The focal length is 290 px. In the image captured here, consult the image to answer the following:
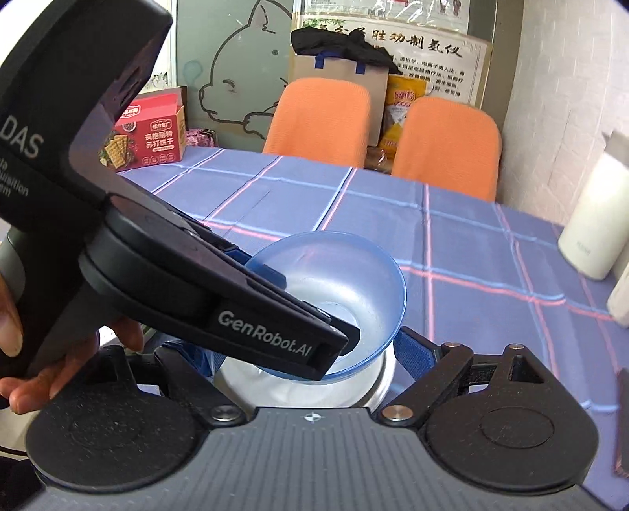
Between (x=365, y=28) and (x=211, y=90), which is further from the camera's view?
(x=211, y=90)

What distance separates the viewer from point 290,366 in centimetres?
8.6

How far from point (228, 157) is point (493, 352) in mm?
583

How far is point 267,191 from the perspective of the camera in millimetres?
463

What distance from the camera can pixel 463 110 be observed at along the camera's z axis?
80.1cm

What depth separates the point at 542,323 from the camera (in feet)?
0.880

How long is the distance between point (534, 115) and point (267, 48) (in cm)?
129.2

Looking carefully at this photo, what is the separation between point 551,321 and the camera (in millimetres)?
269

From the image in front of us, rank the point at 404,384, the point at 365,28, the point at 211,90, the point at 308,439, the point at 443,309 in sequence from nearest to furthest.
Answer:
the point at 308,439 → the point at 404,384 → the point at 443,309 → the point at 365,28 → the point at 211,90

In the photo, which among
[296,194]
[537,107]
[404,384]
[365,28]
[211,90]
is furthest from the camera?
[211,90]

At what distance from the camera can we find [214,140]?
1.574 metres

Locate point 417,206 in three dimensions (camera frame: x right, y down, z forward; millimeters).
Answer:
(168, -84, 461)

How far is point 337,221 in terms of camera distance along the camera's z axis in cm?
40.7

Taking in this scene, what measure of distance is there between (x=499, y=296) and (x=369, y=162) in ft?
3.145

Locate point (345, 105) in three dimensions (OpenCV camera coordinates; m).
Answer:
(0.097, -0.492, 0.862)

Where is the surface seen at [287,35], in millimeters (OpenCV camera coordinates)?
(-146, -1120, 1167)

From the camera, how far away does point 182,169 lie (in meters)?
0.529

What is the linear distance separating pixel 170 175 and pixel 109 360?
0.523 meters

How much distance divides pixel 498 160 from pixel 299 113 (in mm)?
703

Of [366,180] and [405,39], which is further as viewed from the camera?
[405,39]

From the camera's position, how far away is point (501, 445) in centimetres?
4.0

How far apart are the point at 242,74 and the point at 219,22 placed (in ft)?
1.224
